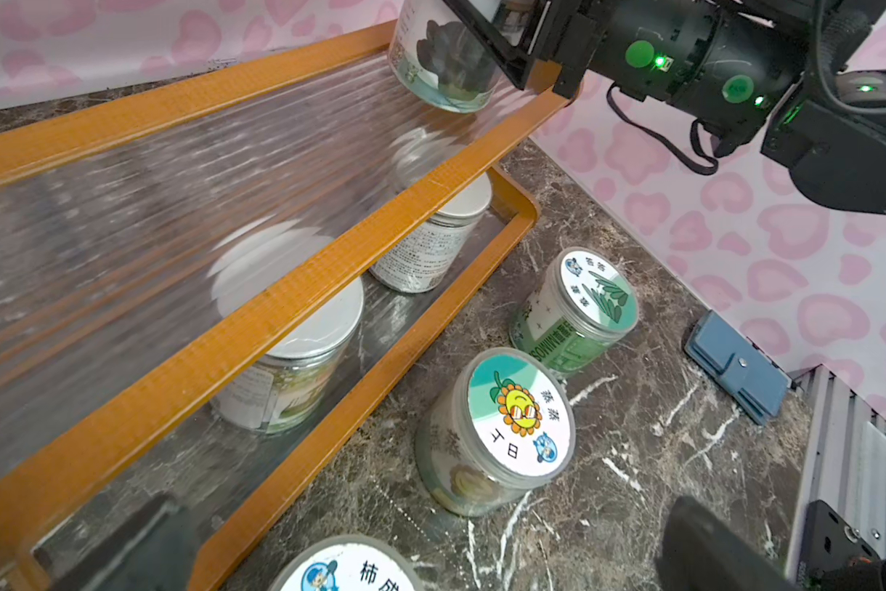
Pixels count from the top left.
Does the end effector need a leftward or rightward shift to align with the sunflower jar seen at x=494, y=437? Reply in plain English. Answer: Right for the sunflower jar seen at x=494, y=437.
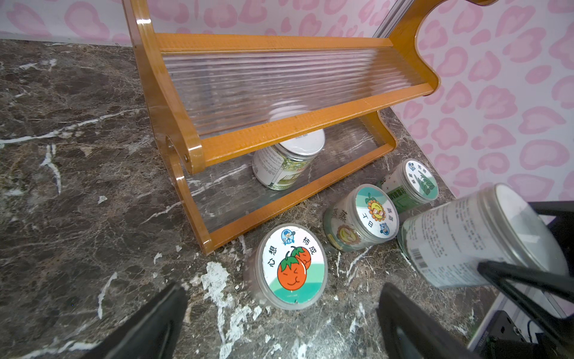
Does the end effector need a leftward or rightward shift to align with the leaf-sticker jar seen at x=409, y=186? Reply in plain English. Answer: Right for the leaf-sticker jar seen at x=409, y=186.
